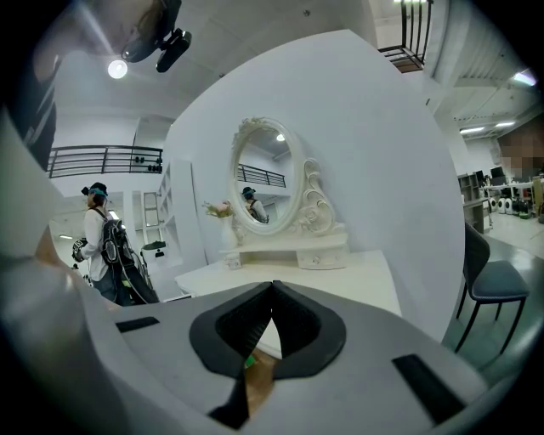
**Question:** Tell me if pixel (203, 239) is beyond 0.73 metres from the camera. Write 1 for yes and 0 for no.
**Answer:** 1

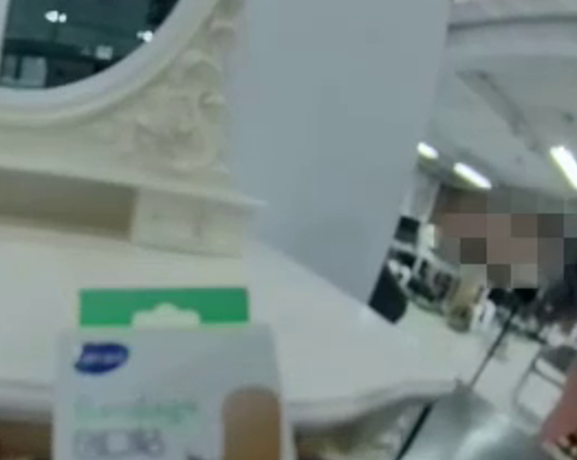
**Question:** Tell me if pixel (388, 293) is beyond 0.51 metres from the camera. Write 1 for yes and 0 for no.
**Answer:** 1

